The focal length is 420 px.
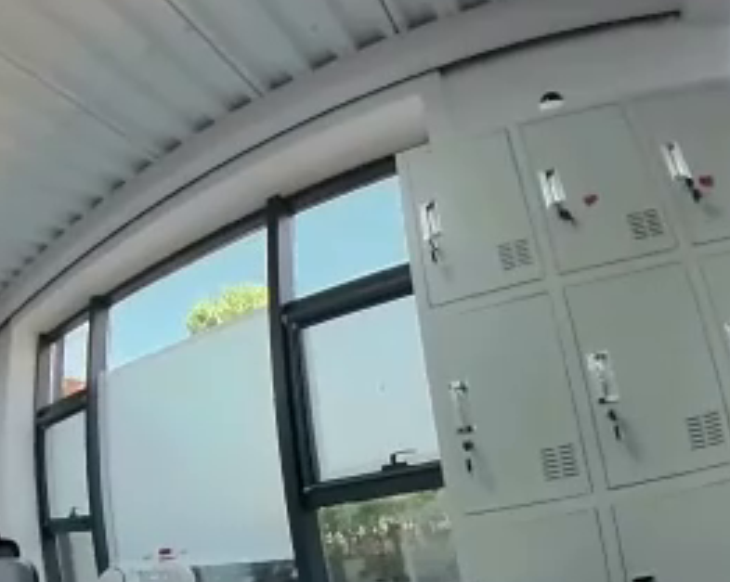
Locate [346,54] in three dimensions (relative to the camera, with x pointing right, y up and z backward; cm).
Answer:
(-12.4, 109.9, -195.2)

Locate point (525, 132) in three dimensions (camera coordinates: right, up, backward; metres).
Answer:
(0.363, 0.396, -0.961)

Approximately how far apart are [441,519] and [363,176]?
1646mm

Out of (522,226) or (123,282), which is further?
(123,282)

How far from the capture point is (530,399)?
0.737 meters

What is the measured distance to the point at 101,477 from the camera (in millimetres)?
2467

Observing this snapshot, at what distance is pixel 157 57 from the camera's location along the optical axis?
6.040 feet

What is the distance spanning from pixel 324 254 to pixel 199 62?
106.5 cm

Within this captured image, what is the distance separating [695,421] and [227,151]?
2230mm

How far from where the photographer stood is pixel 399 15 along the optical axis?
1771 millimetres

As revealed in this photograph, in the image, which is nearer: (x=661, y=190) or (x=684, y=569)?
(x=684, y=569)

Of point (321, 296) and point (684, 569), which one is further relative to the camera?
point (321, 296)

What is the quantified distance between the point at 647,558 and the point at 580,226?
684mm

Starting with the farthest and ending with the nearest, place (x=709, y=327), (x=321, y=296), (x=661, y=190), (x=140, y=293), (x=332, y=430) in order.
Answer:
(x=140, y=293) → (x=321, y=296) → (x=332, y=430) → (x=661, y=190) → (x=709, y=327)

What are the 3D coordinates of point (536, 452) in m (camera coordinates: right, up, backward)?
(0.312, -0.299, -0.696)

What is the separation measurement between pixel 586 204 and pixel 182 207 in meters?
2.083

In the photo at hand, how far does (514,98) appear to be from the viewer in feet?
5.216

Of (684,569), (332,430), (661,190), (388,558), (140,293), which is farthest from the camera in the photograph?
(140,293)

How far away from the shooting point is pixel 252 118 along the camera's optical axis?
2.095 meters

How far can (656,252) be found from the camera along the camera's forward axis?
722mm

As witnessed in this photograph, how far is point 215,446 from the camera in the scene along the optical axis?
6.737ft

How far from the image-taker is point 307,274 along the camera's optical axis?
215.7cm

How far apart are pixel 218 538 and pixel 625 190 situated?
221.6cm
